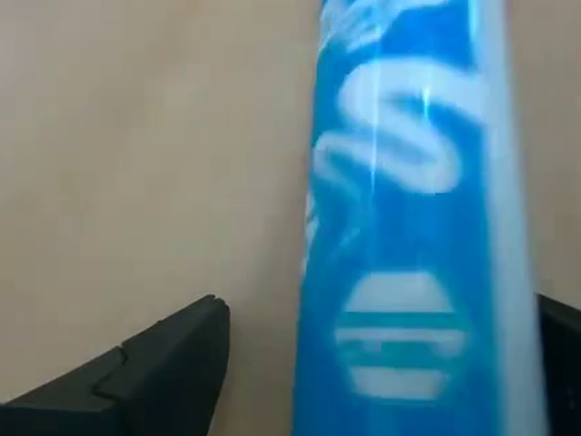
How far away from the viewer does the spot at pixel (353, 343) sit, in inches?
3.0 in

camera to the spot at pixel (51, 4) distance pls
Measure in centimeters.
14.3 cm

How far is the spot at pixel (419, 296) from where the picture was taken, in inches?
2.9 in

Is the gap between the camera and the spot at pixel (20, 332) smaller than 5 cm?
no

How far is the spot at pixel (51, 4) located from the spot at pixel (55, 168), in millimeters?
57 mm

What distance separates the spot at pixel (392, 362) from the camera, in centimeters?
7.3 cm

